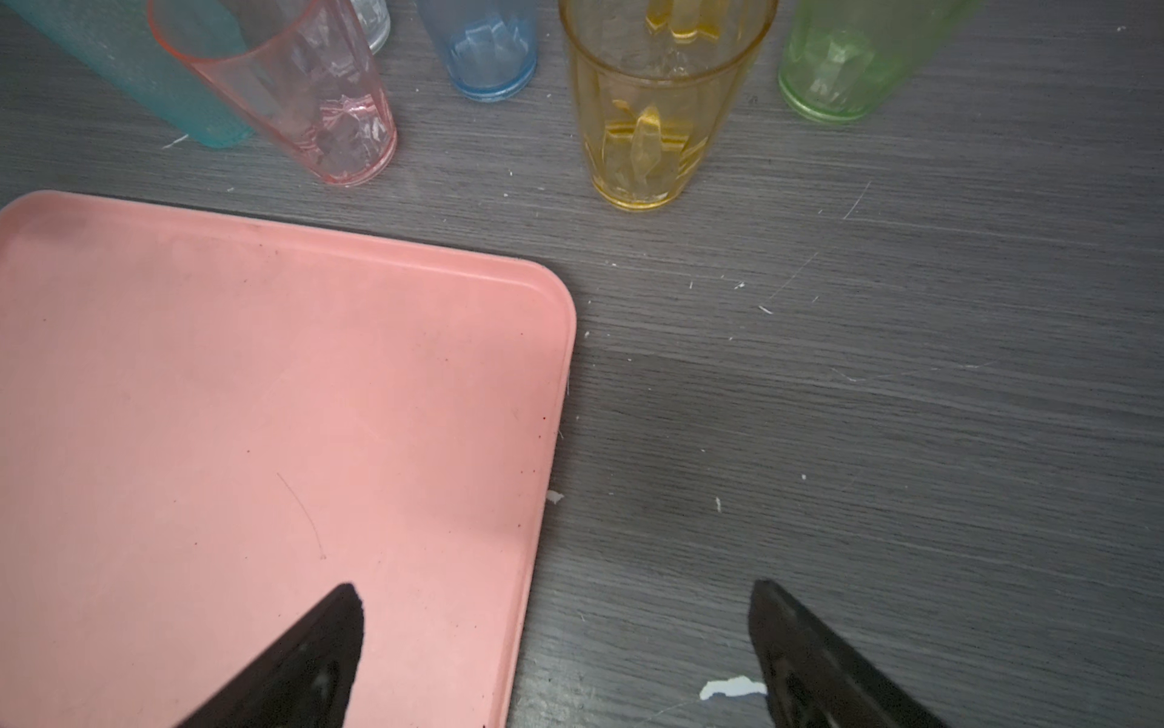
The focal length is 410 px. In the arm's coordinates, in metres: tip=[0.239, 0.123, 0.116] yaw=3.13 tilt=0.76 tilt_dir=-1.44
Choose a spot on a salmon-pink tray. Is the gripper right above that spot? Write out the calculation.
Salmon-pink tray: pixel (280, 400)
Going straight down, the gripper lands at: (585, 543)
Offset right in the picture ≈ -0.166 m
Offset up in the picture ≈ 0.068 m
Picture right, in the arm's axes = (cos(yaw), sin(yaw)) = (cos(3.13), sin(3.13)) = (-1.000, 0.012)
Picture up, in the arm's axes = (-sin(yaw), cos(yaw)) = (-0.012, -1.000)
Move = offset right × picture right + offset up × picture up = -0.166 × (-1.000, 0.012) + 0.068 × (-0.012, -1.000) = (0.165, -0.070) m
New position = tip + move = (0.239, 0.123) + (0.165, -0.070) = (0.404, 0.053) m
Length of the move = √(0.165² + (-0.070)²) = 0.179 m
Lined up (within 0.02 m)? 0.179 ≥ 0.02, so no
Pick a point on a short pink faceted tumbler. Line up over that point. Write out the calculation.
Short pink faceted tumbler: pixel (280, 56)
Going straight down, the gripper lands at: (585, 543)
Offset right in the picture ≈ -0.121 m
Offset up in the picture ≈ 0.193 m
Picture right, in the arm's axes = (cos(yaw), sin(yaw)) = (cos(3.13), sin(3.13)) = (-1.000, 0.012)
Picture up, in the arm's axes = (-sin(yaw), cos(yaw)) = (-0.012, -1.000)
Move = offset right × picture right + offset up × picture up = -0.121 × (-1.000, 0.012) + 0.193 × (-0.012, -1.000) = (0.119, -0.194) m
New position = tip + move = (0.239, 0.123) + (0.119, -0.194) = (0.358, -0.071) m
Length of the move = √(0.119² + (-0.194)²) = 0.228 m
Lined up to begin with (within 0.02 m)? 0.228 ≥ 0.02, so no
